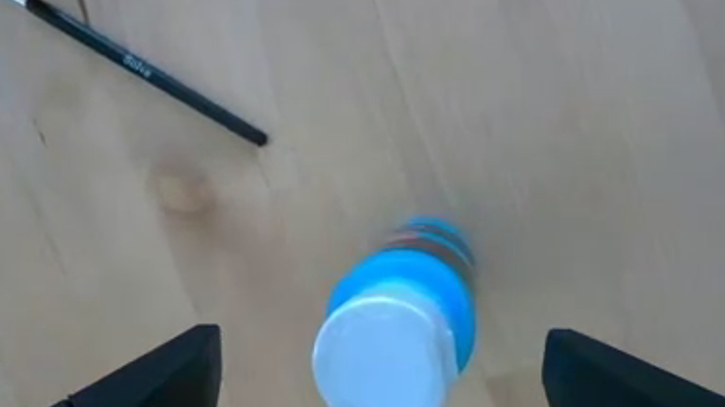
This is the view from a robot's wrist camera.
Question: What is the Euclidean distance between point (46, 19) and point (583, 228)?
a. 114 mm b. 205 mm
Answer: b.

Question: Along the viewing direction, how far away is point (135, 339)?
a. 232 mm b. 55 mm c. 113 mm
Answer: a.

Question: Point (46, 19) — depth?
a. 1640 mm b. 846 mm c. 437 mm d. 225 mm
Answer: d.

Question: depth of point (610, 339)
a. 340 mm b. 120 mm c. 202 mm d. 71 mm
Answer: c.

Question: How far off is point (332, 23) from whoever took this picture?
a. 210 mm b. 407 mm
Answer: a.

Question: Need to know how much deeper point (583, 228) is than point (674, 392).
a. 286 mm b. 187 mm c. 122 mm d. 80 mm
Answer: c.

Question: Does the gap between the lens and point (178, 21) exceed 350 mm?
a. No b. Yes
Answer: a.

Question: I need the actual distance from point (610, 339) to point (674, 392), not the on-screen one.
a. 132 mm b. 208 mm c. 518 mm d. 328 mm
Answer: a.

